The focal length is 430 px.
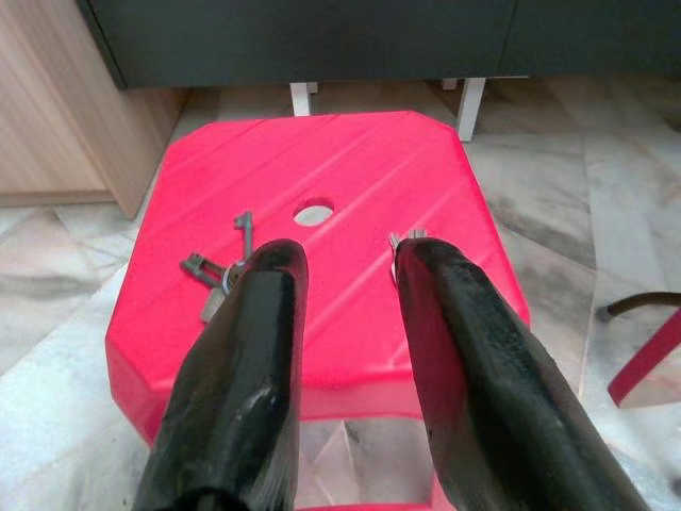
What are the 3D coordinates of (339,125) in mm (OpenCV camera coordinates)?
(2, -114, 387)

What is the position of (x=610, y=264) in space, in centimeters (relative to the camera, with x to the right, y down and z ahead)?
(51.7, 2.6, 80.8)

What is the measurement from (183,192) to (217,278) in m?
0.102

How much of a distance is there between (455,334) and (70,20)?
0.916 metres

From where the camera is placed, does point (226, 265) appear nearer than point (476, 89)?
Yes

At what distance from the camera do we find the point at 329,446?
61.8 centimetres

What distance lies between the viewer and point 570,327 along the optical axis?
0.728 metres

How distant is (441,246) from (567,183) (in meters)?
1.001

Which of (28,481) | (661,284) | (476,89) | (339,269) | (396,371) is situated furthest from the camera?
(476,89)

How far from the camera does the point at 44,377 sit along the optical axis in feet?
2.314

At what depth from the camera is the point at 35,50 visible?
65.7 centimetres

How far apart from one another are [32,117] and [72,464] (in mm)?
567

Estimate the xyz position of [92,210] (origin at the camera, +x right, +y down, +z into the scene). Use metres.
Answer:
(-0.548, -0.091, 0.954)

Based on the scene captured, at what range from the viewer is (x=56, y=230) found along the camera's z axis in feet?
3.011

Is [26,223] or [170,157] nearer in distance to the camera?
[170,157]

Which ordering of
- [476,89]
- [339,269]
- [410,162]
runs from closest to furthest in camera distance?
[339,269], [410,162], [476,89]

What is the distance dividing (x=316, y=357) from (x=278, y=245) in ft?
0.527

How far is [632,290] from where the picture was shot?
771 millimetres

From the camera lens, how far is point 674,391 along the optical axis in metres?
0.390

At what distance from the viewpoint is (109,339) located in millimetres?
262

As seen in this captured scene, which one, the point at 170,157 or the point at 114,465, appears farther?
the point at 114,465

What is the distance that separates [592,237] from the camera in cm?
84.8

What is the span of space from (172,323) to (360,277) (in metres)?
0.118
